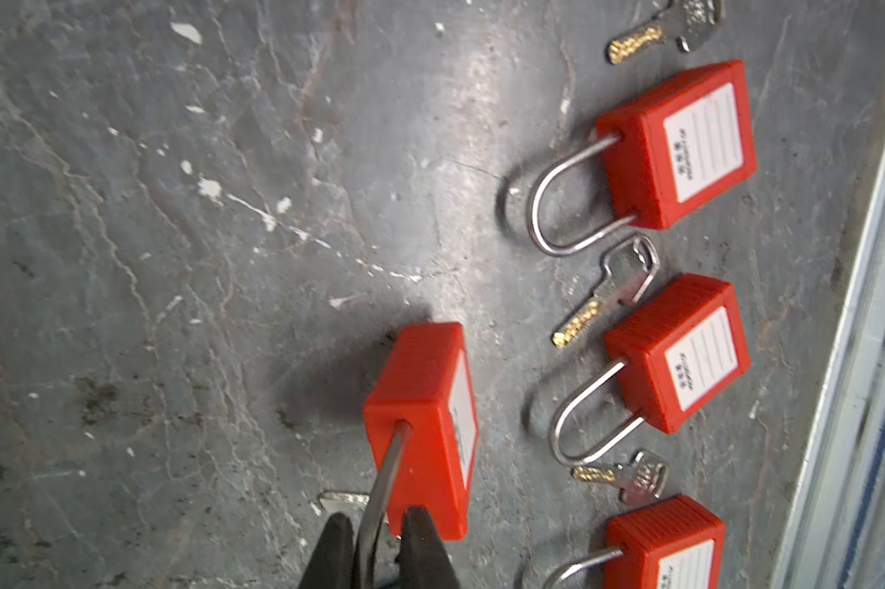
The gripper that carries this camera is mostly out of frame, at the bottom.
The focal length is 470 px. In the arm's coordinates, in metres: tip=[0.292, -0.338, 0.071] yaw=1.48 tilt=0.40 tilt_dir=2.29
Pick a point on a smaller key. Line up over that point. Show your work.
Smaller key: pixel (694, 12)
Where the gripper would land: (319, 409)
Gap right in the image ≈ 0.138 m
Gap up in the image ≈ 0.123 m
Image right, in the arm's axes = (cos(yaw), sin(yaw)) = (cos(1.48), sin(1.48)) = (0.091, 0.996)
Image up, in the arm's axes = (-sin(yaw), cos(yaw)) = (-0.996, 0.091)
Move = gap right × image right + gap up × image up = 0.138 × (0.091, 0.996) + 0.123 × (-0.996, 0.091) = (-0.110, 0.149) m
Goal = tip + move = (0.292, -0.338) + (-0.110, 0.149) = (0.182, -0.189) m
Distance to move = √((-0.110)² + 0.149²) = 0.185 m
Lined up to begin with (within 0.02 m)? 0.185 ≥ 0.02, so no
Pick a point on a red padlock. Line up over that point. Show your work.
Red padlock: pixel (675, 146)
Where the gripper would land: (319, 409)
Gap right in the image ≈ 0.114 m
Gap up in the image ≈ 0.078 m
Image right, in the arm's axes = (cos(yaw), sin(yaw)) = (cos(1.48), sin(1.48)) = (0.091, 0.996)
Image up, in the arm's axes = (-sin(yaw), cos(yaw)) = (-0.996, 0.091)
Move = gap right × image right + gap up × image up = 0.114 × (0.091, 0.996) + 0.078 × (-0.996, 0.091) = (-0.067, 0.121) m
Goal = tip + move = (0.292, -0.338) + (-0.067, 0.121) = (0.225, -0.217) m
Distance to move = √((-0.067)² + 0.121²) = 0.138 m
Lined up to begin with (within 0.02 m)? 0.138 ≥ 0.02, so no
